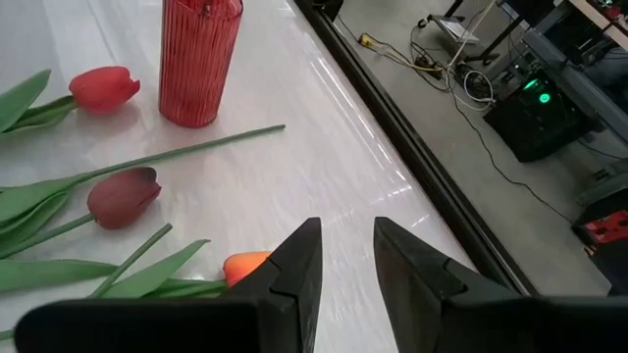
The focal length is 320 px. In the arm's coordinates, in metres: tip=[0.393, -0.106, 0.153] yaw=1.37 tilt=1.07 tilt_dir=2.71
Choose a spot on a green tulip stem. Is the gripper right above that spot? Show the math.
Green tulip stem: pixel (51, 233)
Going straight down, the gripper lands at: (246, 330)
Offset right in the picture: about -0.134 m
Offset up in the picture: about 0.042 m
Picture right, in the arm's axes = (cos(yaw), sin(yaw)) = (cos(1.37), sin(1.37)) = (0.199, 0.980)
Picture up, in the arm's axes = (-sin(yaw), cos(yaw)) = (-0.980, 0.199)
Move = offset right * picture right + offset up * picture up = -0.134 * (0.199, 0.980) + 0.042 * (-0.980, 0.199) = (-0.068, -0.123) m
Target = tip + move = (0.393, -0.106) + (-0.068, -0.123) = (0.325, -0.229) m
Distance to move = sqrt((-0.068)^2 + (-0.123)^2) = 0.141 m
Lined up (within 0.02 m)? 0.141 >= 0.02, so no
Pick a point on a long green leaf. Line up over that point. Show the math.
Long green leaf: pixel (21, 96)
Going straight down, the gripper lands at: (246, 330)
Offset right in the picture: about -0.174 m
Offset up in the picture: about 0.113 m
Picture right, in the arm's axes = (cos(yaw), sin(yaw)) = (cos(1.37), sin(1.37)) = (0.199, 0.980)
Picture up, in the arm's axes = (-sin(yaw), cos(yaw)) = (-0.980, 0.199)
Move = offset right * picture right + offset up * picture up = -0.174 * (0.199, 0.980) + 0.113 * (-0.980, 0.199) = (-0.145, -0.148) m
Target = tip + move = (0.393, -0.106) + (-0.145, -0.148) = (0.248, -0.254) m
Distance to move = sqrt((-0.145)^2 + (-0.148)^2) = 0.207 m
Lined up already (within 0.02 m)? 0.207 >= 0.02, so no
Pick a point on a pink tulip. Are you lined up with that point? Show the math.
Pink tulip: pixel (103, 87)
Going straight down, the gripper lands at: (246, 330)
Offset right in the picture: about -0.143 m
Offset up in the picture: about 0.151 m
Picture right, in the arm's axes = (cos(yaw), sin(yaw)) = (cos(1.37), sin(1.37)) = (0.199, 0.980)
Picture up, in the arm's axes = (-sin(yaw), cos(yaw)) = (-0.980, 0.199)
Move = offset right * picture right + offset up * picture up = -0.143 * (0.199, 0.980) + 0.151 * (-0.980, 0.199) = (-0.176, -0.110) m
Target = tip + move = (0.393, -0.106) + (-0.176, -0.110) = (0.217, -0.216) m
Distance to move = sqrt((-0.176)^2 + (-0.110)^2) = 0.208 m
Lined up (within 0.02 m)? 0.208 >= 0.02, so no
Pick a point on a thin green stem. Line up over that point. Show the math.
Thin green stem: pixel (162, 231)
Going straight down, the gripper lands at: (246, 330)
Offset right in the picture: about -0.071 m
Offset up in the picture: about 0.055 m
Picture right, in the arm's axes = (cos(yaw), sin(yaw)) = (cos(1.37), sin(1.37)) = (0.199, 0.980)
Picture up, in the arm's axes = (-sin(yaw), cos(yaw)) = (-0.980, 0.199)
Move = offset right * picture right + offset up * picture up = -0.071 * (0.199, 0.980) + 0.055 * (-0.980, 0.199) = (-0.068, -0.059) m
Target = tip + move = (0.393, -0.106) + (-0.068, -0.059) = (0.325, -0.165) m
Distance to move = sqrt((-0.068)^2 + (-0.059)^2) = 0.090 m
Lined up already (within 0.02 m)? 0.090 >= 0.02, so no
